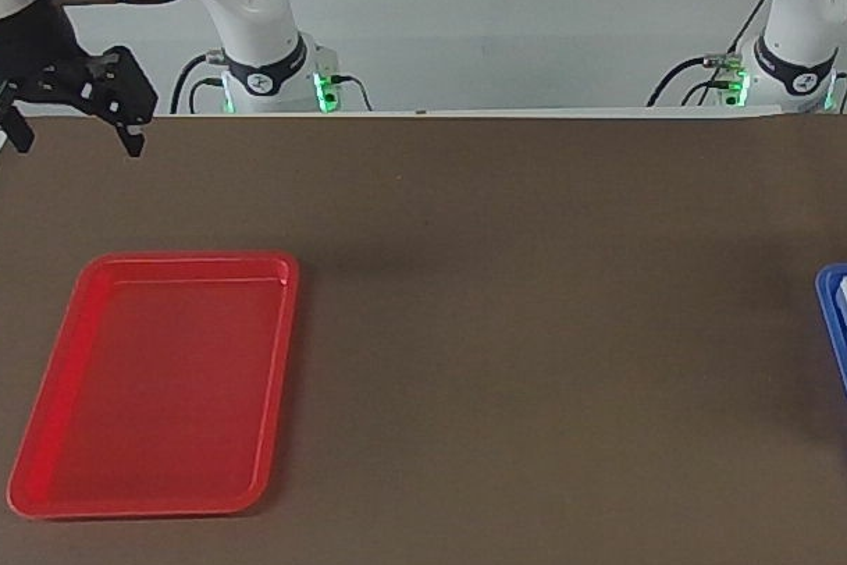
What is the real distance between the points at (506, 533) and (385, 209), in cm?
46.9
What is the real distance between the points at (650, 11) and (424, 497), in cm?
131.6
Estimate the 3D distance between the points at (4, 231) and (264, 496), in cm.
53.5
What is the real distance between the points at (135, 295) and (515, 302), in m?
0.464
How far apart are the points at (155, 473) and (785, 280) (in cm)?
77.0
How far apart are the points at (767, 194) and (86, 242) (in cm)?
89.6
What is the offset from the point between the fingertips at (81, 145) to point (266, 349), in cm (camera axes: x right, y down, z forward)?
6.7, 19.5, 28.1
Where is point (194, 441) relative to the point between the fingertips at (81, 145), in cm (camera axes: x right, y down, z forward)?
0.8, 29.1, 21.7
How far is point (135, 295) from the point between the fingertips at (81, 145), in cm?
36.6
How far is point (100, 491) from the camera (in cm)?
89.9
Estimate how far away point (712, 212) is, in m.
1.145
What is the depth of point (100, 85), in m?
0.671
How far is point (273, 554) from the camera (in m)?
0.866
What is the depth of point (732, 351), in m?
1.018
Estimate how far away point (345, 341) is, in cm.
101.6
